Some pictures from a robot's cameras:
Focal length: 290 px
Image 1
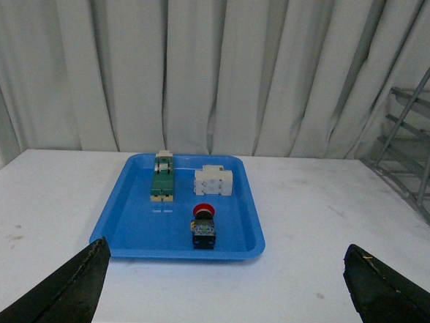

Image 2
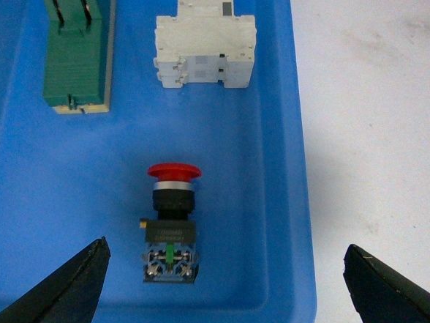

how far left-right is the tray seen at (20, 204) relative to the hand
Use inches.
left 5.6 inches
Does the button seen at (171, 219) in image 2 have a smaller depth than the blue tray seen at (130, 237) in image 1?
yes
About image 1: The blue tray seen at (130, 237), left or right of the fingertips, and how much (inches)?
left 4.5 inches
